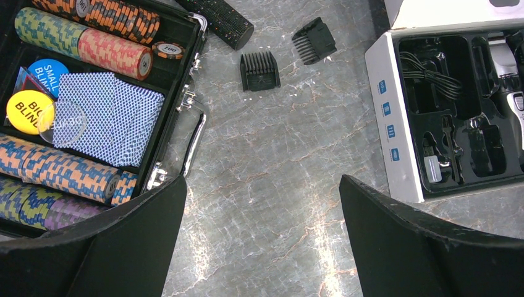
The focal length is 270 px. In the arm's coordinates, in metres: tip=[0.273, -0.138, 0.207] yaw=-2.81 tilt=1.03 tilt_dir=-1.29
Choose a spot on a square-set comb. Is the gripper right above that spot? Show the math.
Square-set comb: pixel (259, 70)
Spot straight below the gripper: (249, 186)
Error right in the picture ≈ 0.010 m
Error up in the picture ≈ 0.149 m
Picture right, in the arm's axes = (cos(yaw), sin(yaw)) = (cos(-2.81), sin(-2.81)) = (-0.946, -0.326)
Picture up, in the arm's axes = (-sin(yaw), cos(yaw)) = (0.326, -0.946)
Move = error right × picture right + error up × picture up = 0.010 × (-0.946, -0.326) + 0.149 × (0.326, -0.946) = (0.039, -0.144) m
New position = tip + move = (0.273, -0.138) + (0.039, -0.144) = (0.312, -0.282) m
Distance to move = √(0.039² + (-0.144)²) = 0.149 m
Lined up (within 0.02 m)? 0.149 ≥ 0.02, so no
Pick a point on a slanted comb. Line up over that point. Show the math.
Slanted comb: pixel (314, 40)
Spot straight below the gripper: (249, 186)
Error right in the picture ≈ 0.084 m
Error up in the picture ≈ 0.195 m
Picture right, in the arm's axes = (cos(yaw), sin(yaw)) = (cos(-2.81), sin(-2.81)) = (-0.946, -0.326)
Picture up, in the arm's axes = (-sin(yaw), cos(yaw)) = (0.326, -0.946)
Move = error right × picture right + error up × picture up = 0.084 × (-0.946, -0.326) + 0.195 × (0.326, -0.946) = (-0.016, -0.212) m
New position = tip + move = (0.273, -0.138) + (-0.016, -0.212) = (0.257, -0.350) m
Distance to move = √((-0.016)² + (-0.212)²) = 0.213 m
Lined up to begin with (within 0.02 m)? 0.213 ≥ 0.02, so no
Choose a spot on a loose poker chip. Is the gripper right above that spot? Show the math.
Loose poker chip: pixel (168, 50)
Spot straight below the gripper: (249, 186)
Error right in the picture ≈ -0.101 m
Error up in the picture ≈ 0.162 m
Picture right, in the arm's axes = (cos(yaw), sin(yaw)) = (cos(-2.81), sin(-2.81)) = (-0.946, -0.326)
Picture up, in the arm's axes = (-sin(yaw), cos(yaw)) = (0.326, -0.946)
Move = error right × picture right + error up × picture up = -0.101 × (-0.946, -0.326) + 0.162 × (0.326, -0.946) = (0.148, -0.120) m
New position = tip + move = (0.273, -0.138) + (0.148, -0.120) = (0.421, -0.258) m
Distance to move = √(0.148² + (-0.120)²) = 0.191 m
Lined up (within 0.02 m)? 0.191 ≥ 0.02, so no
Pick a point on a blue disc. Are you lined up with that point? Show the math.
Blue disc: pixel (48, 69)
Spot straight below the gripper: (249, 186)
Error right in the picture ≈ -0.241 m
Error up in the picture ≈ 0.137 m
Picture right, in the arm's axes = (cos(yaw), sin(yaw)) = (cos(-2.81), sin(-2.81)) = (-0.946, -0.326)
Picture up, in the arm's axes = (-sin(yaw), cos(yaw)) = (0.326, -0.946)
Move = error right × picture right + error up × picture up = -0.241 × (-0.946, -0.326) + 0.137 × (0.326, -0.946) = (0.273, -0.051) m
New position = tip + move = (0.273, -0.138) + (0.273, -0.051) = (0.546, -0.189) m
Distance to move = √(0.273² + (-0.051)²) = 0.278 m
Lined up (within 0.02 m)? 0.278 ≥ 0.02, so no
